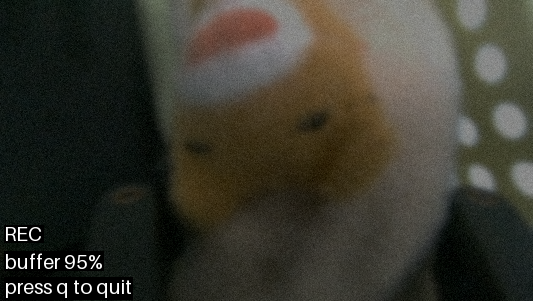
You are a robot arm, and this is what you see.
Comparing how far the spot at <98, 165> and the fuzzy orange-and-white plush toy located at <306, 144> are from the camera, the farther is the spot at <98, 165>.
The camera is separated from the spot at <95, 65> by 5 in.
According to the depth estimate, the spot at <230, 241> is 3 in from the camera.
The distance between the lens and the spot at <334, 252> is 3 in.
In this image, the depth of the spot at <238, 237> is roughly 3 in.
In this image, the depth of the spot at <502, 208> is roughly 3 in.
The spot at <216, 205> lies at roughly 3 in from the camera.
